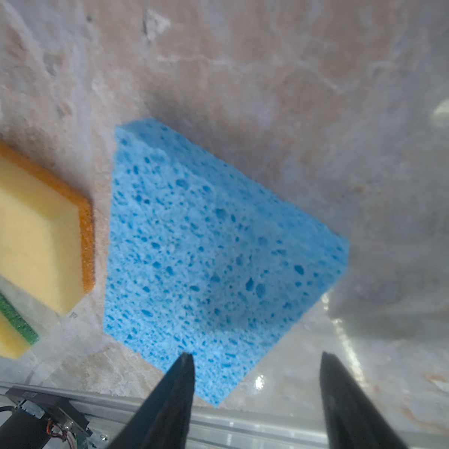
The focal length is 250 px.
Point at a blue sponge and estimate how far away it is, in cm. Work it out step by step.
Pixel: (222, 262)
Endpoints: (111, 209), (288, 328)
Apparent size = sqrt((288 - 111)^2 + (328 - 209)^2) = 213 px
True size: about 7.3 cm
Distance = focal length * true size / apparent size = 250 * 7.3 / 213 = 8.6 cm
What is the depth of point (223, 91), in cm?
7.3
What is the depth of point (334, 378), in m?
0.078
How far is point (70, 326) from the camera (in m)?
0.198
